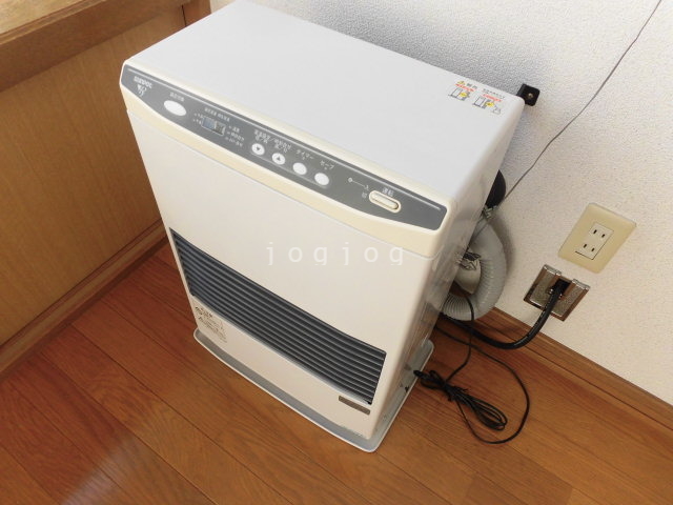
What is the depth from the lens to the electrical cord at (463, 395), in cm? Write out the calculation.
Edges: (441, 332), (528, 418)
Actual span across the line of sight: about 22.7 cm
Span in the image = sqrt((528 - 441)^2 + (418 - 332)^2) = 122 px
Focal length: about 470 px
Depth = focal length * actual span / span in the image = 470 * 22.7 / 122 = 87.5 cm
